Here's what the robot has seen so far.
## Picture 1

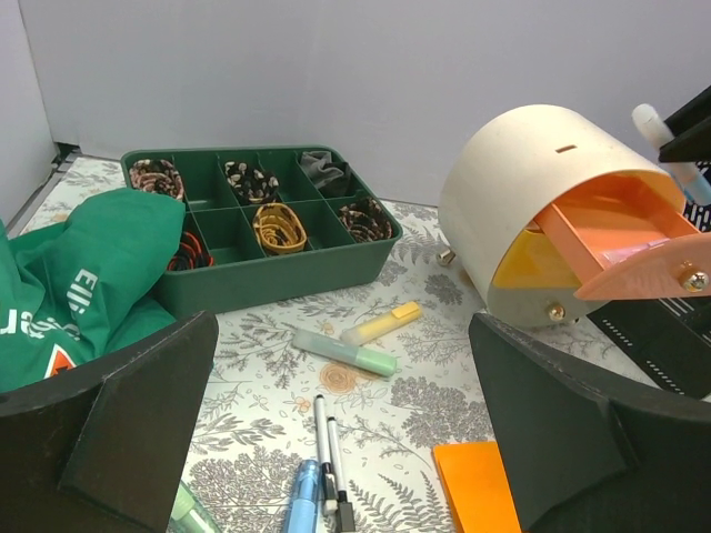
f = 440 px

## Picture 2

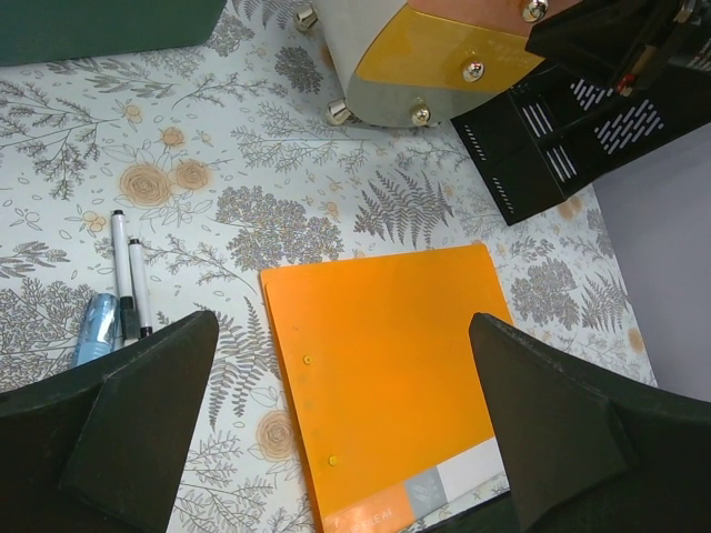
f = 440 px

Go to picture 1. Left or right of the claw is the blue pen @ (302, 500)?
Left
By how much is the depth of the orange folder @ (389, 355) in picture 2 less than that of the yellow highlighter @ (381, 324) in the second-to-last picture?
98mm
